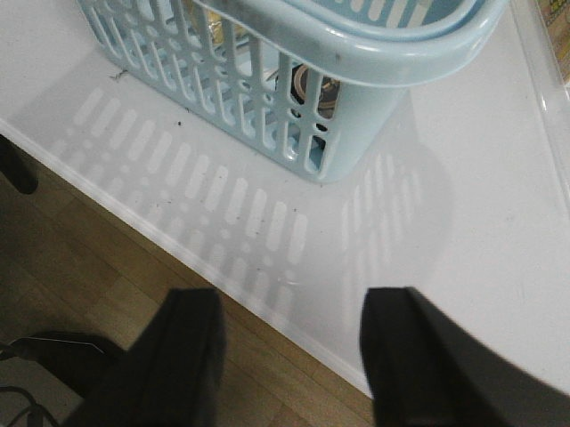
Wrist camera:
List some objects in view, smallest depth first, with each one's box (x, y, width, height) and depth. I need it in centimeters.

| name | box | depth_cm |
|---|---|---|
| light blue plastic basket | [77, 0, 431, 182] | 24.5 |
| clear plastic container | [511, 0, 59, 214] | 42.7 |

